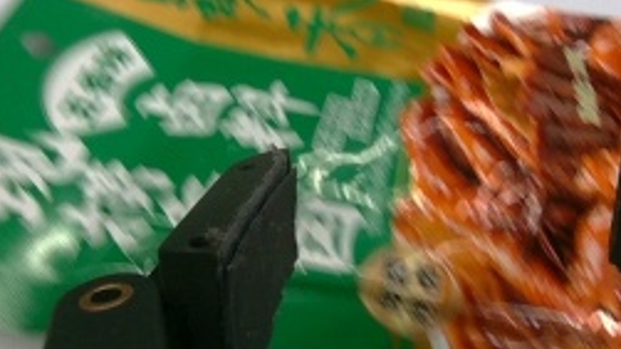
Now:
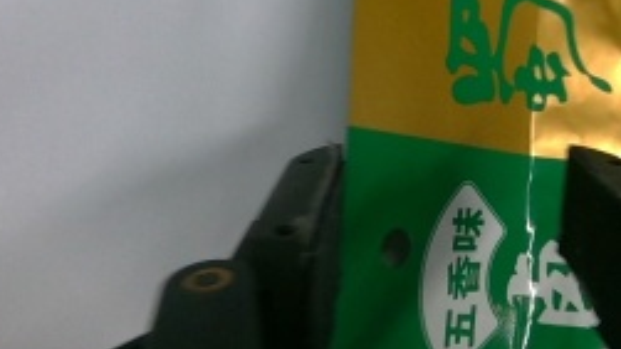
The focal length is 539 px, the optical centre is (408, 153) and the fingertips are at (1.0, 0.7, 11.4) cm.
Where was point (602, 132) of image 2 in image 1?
[257, 37]
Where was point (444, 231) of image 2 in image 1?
[84, 49]
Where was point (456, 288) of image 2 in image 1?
[88, 86]
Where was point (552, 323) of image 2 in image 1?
[173, 130]
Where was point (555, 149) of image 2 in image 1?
[219, 41]
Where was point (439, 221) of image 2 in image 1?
[81, 42]
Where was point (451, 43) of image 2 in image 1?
out of view
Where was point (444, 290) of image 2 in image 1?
[69, 79]
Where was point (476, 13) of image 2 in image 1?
out of view
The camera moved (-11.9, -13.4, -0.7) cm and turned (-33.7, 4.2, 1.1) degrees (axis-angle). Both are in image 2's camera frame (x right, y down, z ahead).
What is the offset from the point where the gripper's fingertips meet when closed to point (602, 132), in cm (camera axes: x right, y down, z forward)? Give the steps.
In image 1: (257, 37)
Lens distortion: small
Corrected for the turn = (257, 37) rotated by (33.7, -4.2, -1.1) degrees = (133, -409)
Parallax in y = -409 - 132 = -541 px
Pixels from centre = -409 - 153 = -562 px
Depth = (focal length × move down - pixels from centre × move ahead) / parallax = (539 × (-13.4) - (-562) × (-0.7)) / (-541) = (-7222.6 - 393.4) / (-541) = -7616 / (-541) = 14.1 cm
Right of the camera = (x - centre x) × depth / focal length = (602 - 408) × 14.1 / 539 = 5.1 cm
Down from the camera = (y - centre y) × depth / focal length = (132 - 153) × 14.1 / 539 = -0.5 cm
Offset = (right, down, depth) - fingertips = (5.1, -0.5, 14.1) - (1.0, 0.7, 11.4) = (4.1, -1.2, 2.7) cm
Would the fingertips close on that exact spot? no
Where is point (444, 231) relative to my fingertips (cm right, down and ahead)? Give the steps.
In image 1: (84, 49)
Lens distortion: small
Corrected for the turn = (84, 49) rotated by (33.7, -4.2, -1.1) degrees = (-123, -391)
Parallax in y = -391 - 231 = -622 px
Pixels from centre = -391 - 153 = -544 px
Depth = (focal length × move down - pixels from centre × move ahead) / parallax = (539 × (-13.4) - (-544) × (-0.7)) / (-622) = (-7222.6 - 380.8) / (-622) = -7603.4 / (-622) = 12.2 cm
Right of the camera = (x - centre x) × depth / focal length = (444 - 408) × 12.2 / 539 = 0.8 cm
Down from the camera = (y - centre y) × depth / focal length = (231 - 153) × 12.2 / 539 = 1.8 cm
Offset = (right, down, depth) - fingertips = (0.8, 1.8, 12.2) - (1.0, 0.7, 11.4) = (-0.2, 1.1, 0.8) cm
Would the fingertips close on that exact spot? maybe
